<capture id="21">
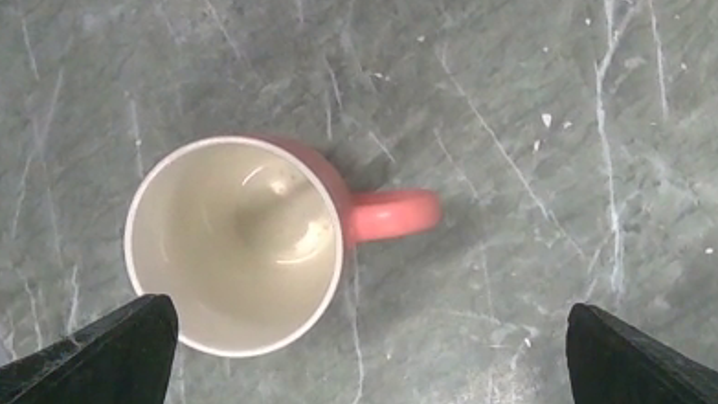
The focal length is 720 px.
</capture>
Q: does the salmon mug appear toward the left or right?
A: Left.
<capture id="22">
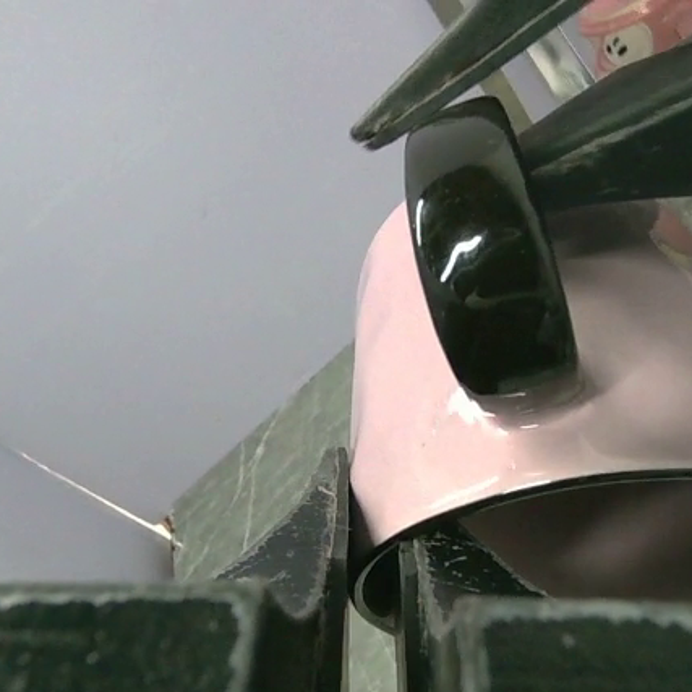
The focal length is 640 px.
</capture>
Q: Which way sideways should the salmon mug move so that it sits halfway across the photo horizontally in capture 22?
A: Left.
